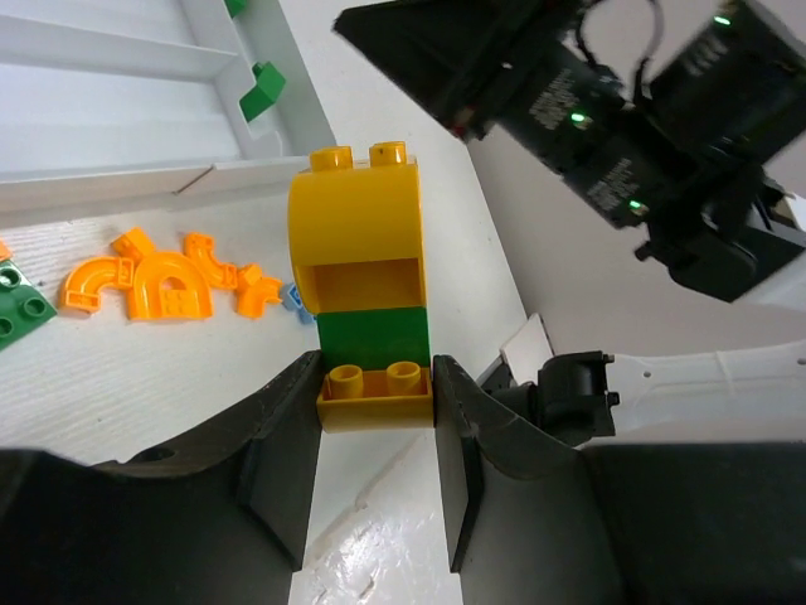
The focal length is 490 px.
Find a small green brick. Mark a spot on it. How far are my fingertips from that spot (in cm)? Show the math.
Where the fingertips would meet: at (386, 363), depth: about 14.9 cm
Small green brick: at (270, 82), depth: about 36.1 cm
Ahead = object depth - fingertip depth = 36.1 - 14.9 = 21.2 cm
Right of the fingertips: about -9.4 cm
Down from the fingertips: about -18.4 cm
Total distance = sqrt(ahead^2 + right^2 + down^2) = sqrt(21.2^2 + (-9.4)^2 + (-18.4)^2) = 29.6 cm
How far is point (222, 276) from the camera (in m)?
0.319
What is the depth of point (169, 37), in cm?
33.5
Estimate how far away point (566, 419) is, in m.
0.488
